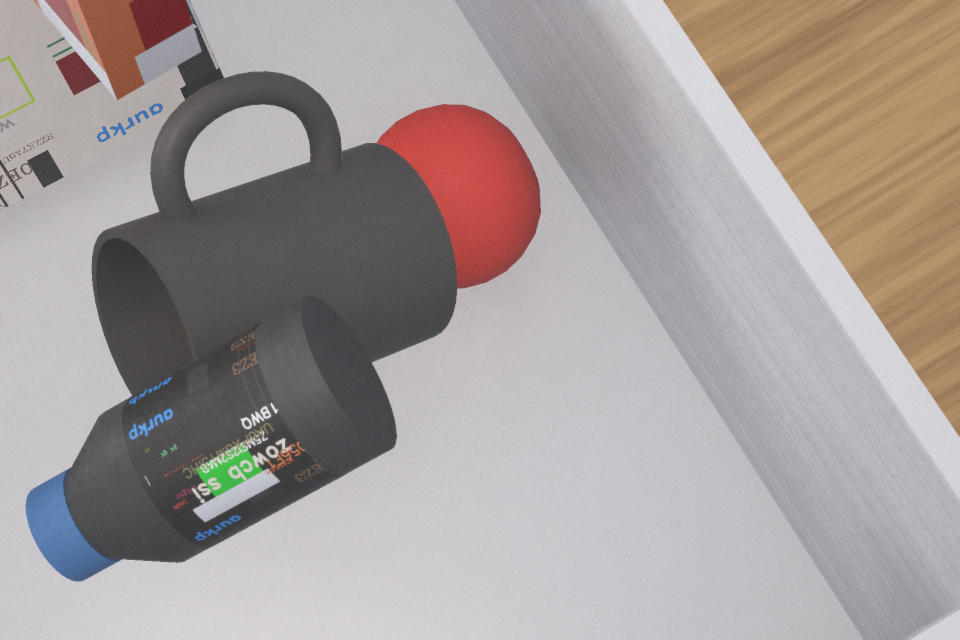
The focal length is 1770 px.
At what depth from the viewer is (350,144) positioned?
2.141 feet

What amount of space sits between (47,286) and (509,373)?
16.9cm

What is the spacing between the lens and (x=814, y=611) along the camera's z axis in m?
0.601

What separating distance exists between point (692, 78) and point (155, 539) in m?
0.191

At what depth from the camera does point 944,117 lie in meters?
0.658

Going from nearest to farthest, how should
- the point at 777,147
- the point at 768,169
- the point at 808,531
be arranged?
the point at 768,169 < the point at 808,531 < the point at 777,147

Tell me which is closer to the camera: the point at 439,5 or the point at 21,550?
the point at 21,550

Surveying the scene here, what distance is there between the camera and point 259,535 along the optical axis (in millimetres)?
610

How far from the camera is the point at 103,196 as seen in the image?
2.123 ft

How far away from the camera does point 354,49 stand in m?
0.664

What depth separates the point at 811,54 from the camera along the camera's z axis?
0.666 meters

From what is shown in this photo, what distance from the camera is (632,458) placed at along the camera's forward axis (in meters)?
0.617

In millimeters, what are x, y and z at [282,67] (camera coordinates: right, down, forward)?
(-74, -94, 662)

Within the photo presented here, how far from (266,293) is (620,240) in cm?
15.6

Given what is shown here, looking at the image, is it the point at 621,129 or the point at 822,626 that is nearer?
the point at 621,129

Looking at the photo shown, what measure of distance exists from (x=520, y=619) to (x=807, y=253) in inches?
7.73

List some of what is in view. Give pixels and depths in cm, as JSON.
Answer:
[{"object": "bottle", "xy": [217, 446], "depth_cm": 46.7}]

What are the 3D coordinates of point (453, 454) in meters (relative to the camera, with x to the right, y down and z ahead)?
(-0.009, 0.047, 0.618)
